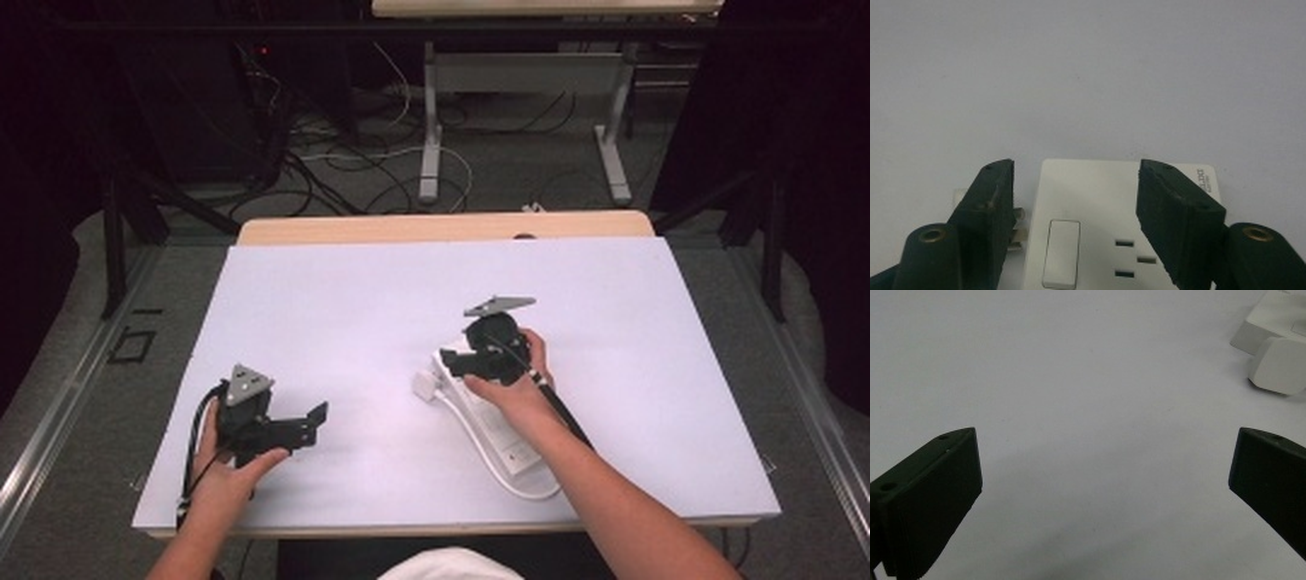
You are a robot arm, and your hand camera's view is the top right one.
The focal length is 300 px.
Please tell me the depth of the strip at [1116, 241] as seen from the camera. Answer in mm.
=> approximately 128 millimeters
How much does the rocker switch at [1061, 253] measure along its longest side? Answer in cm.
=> approximately 3.0 centimeters
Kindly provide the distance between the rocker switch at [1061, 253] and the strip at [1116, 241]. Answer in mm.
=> approximately 24 millimeters
